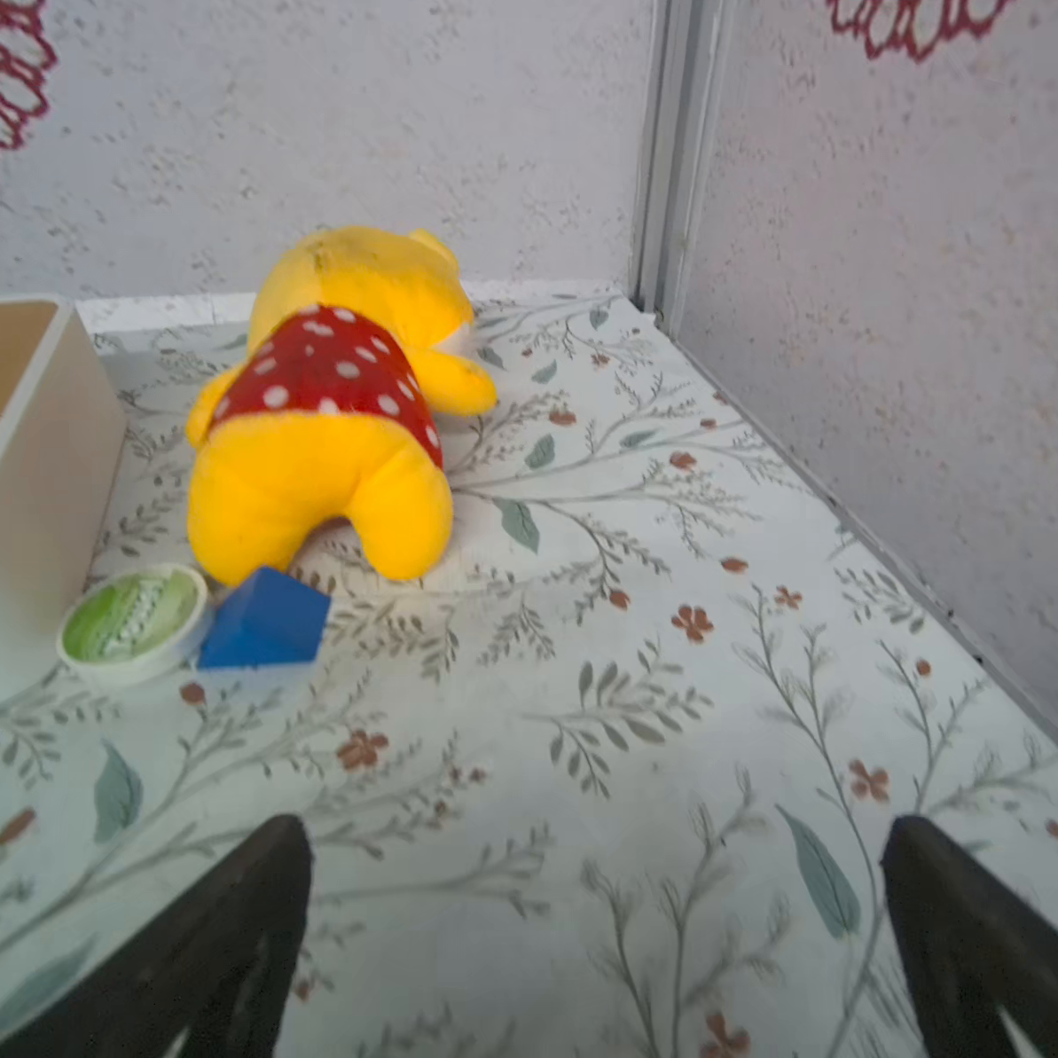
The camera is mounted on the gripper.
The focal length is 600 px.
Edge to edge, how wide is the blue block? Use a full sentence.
The estimated width of the blue block is 4 centimeters.
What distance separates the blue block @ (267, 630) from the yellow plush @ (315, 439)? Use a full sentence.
The segment joining the blue block @ (267, 630) and the yellow plush @ (315, 439) has a length of 7 centimeters.
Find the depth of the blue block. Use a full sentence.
The blue block has a depth from the camera of 22 centimeters.
